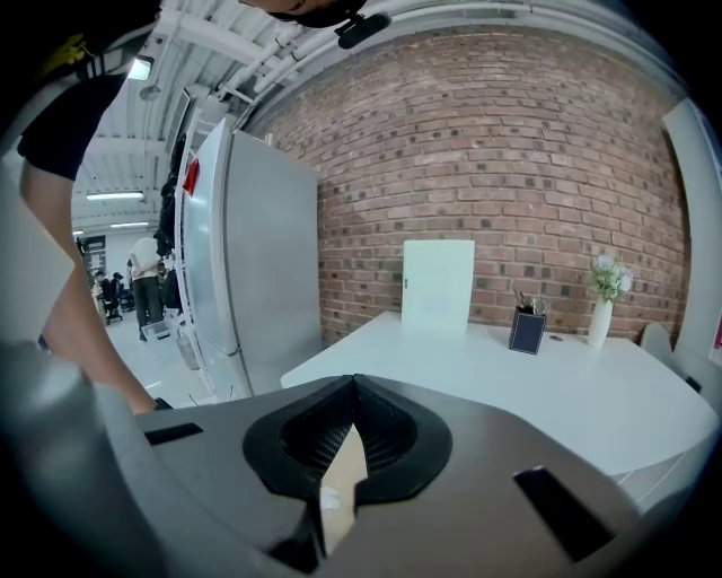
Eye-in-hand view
- the depth at the desk @ [508, 383]? Answer in millimetres.
- 296 mm
- Find the depth of the spot at pixel [382, 367]. Answer in millimetres.
- 409 mm
- How far is the spot at pixel [461, 331] from me, looking through this camera? Answer in millimetres.
- 560 mm
- How far is it from the desk @ [508, 383] over to the white panel @ [440, 285]? Answer in millimetres.
- 367 mm
